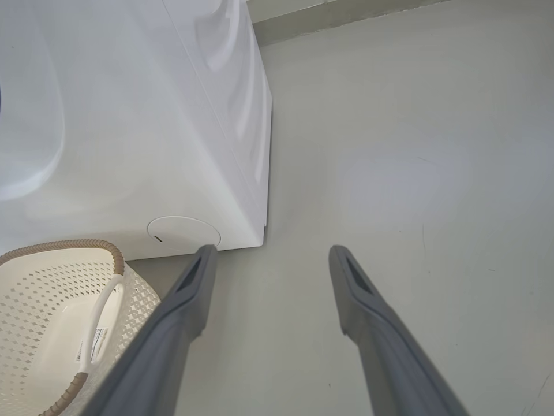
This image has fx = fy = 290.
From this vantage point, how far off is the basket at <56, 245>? approximately 0.364 metres
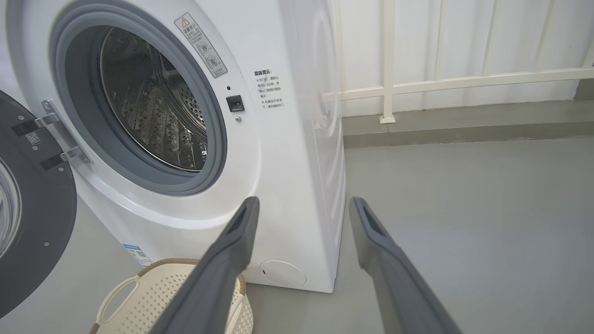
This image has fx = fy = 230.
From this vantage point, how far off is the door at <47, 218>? approximately 0.406 metres
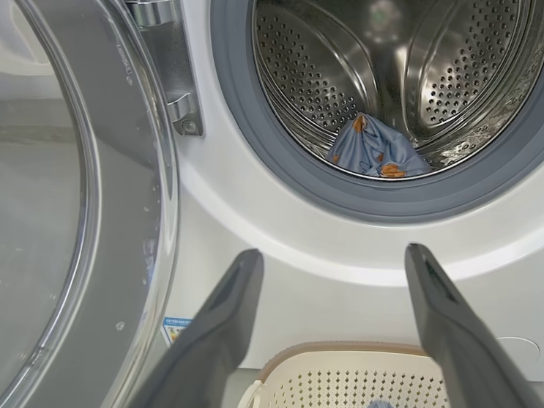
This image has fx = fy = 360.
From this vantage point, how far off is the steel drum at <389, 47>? approximately 0.553 metres
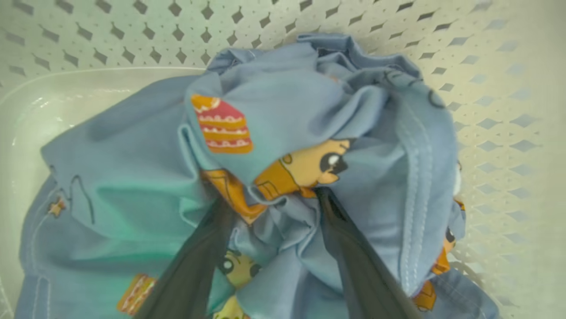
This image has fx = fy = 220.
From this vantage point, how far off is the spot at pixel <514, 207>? approximately 0.103 metres
